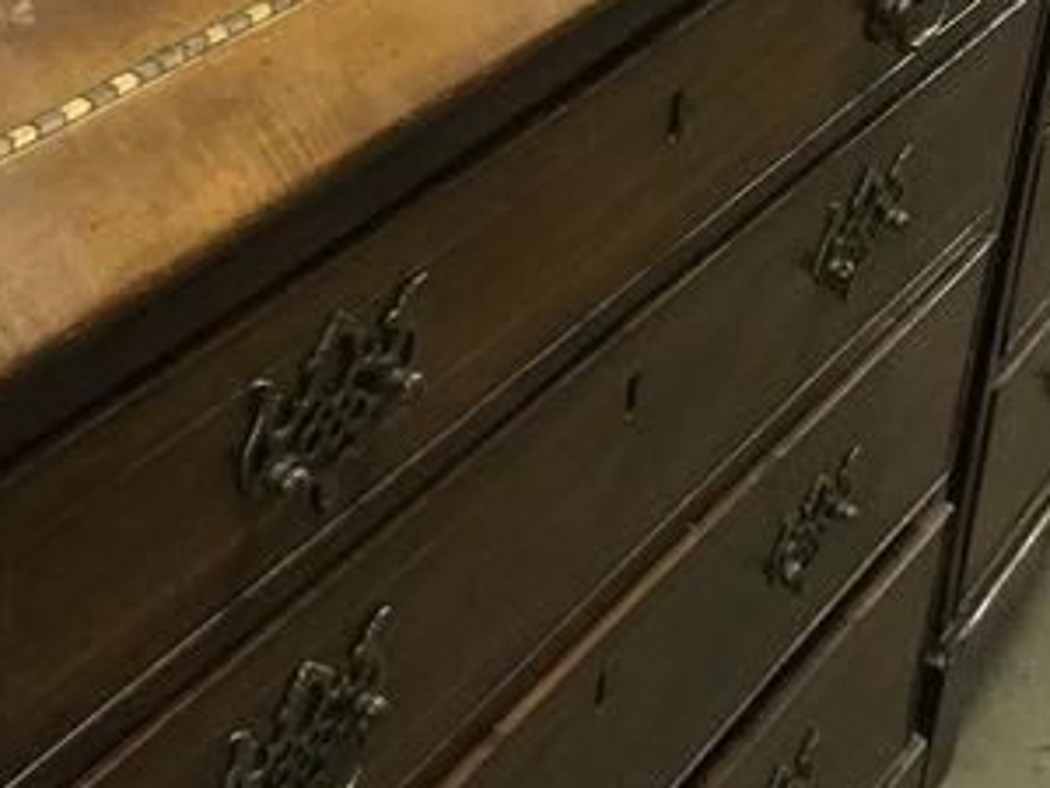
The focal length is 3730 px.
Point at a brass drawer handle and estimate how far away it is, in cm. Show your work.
Position in the image: (330, 401)
Opposite edges: (257, 492), (425, 278)
Size in the image = √((425 − 257)² + (492 − 278)²) = 272 px
Physical size ≈ 9.7 cm
Distance from the camera = focal length × physical size ÷ size in the image = 3730 × 9.7 ÷ 272 = 133.0 cm
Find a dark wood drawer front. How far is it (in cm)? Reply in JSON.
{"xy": [369, 681], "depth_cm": 144.8}
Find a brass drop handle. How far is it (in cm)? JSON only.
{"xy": [306, 747], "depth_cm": 141.3}
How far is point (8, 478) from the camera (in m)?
1.190
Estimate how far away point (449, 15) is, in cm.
132.7
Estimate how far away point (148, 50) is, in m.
1.230
